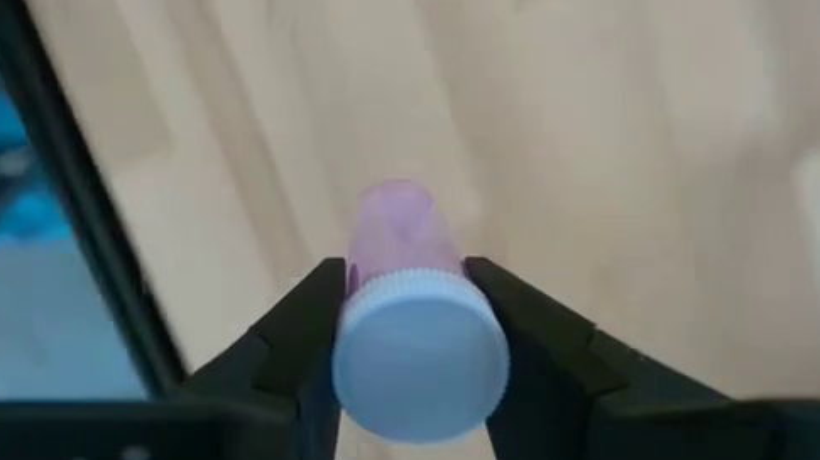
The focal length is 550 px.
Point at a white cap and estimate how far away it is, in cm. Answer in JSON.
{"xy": [421, 355], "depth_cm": 7.4}
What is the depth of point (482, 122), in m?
0.263
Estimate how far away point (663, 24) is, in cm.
24.4
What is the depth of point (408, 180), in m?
0.273
